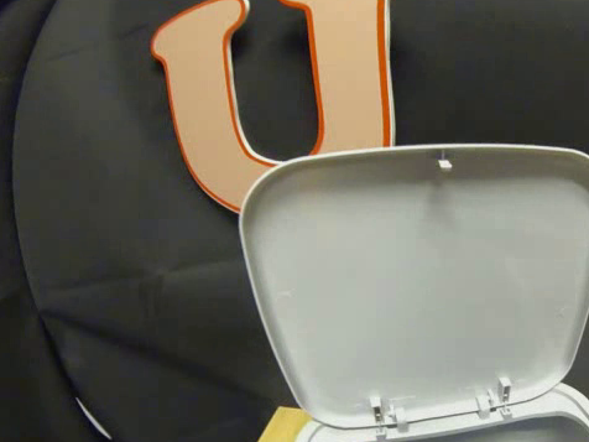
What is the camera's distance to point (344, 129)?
14.64 inches

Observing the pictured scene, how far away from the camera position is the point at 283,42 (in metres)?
0.378

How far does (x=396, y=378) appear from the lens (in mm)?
238

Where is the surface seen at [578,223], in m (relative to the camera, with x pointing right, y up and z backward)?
(0.163, 0.005, -0.190)

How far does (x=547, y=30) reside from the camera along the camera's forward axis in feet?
0.871

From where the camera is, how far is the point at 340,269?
21.5 centimetres

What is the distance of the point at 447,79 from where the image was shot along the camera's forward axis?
0.320 metres

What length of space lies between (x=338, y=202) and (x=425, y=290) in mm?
78

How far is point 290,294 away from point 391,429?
0.458 ft

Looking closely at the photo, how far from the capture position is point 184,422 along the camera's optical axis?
0.664 metres

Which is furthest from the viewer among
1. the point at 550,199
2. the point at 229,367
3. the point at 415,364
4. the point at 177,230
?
the point at 229,367

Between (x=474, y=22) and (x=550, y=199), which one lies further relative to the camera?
(x=474, y=22)

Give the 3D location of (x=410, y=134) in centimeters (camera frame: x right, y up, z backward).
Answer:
(10.0, 9.3, -35.2)

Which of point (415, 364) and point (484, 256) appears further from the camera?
point (415, 364)

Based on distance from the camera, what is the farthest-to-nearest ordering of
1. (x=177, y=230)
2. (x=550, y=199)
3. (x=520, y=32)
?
(x=177, y=230)
(x=520, y=32)
(x=550, y=199)

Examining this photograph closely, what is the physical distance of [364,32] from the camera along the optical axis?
0.327 m

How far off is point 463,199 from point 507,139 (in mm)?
171

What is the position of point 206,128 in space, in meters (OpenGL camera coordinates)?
(-0.111, 0.122, -0.449)

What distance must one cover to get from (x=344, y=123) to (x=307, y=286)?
21.0 centimetres

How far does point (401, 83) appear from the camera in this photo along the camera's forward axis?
1.110 feet

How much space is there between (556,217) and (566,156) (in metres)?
0.042

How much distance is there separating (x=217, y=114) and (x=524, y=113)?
1.041 ft
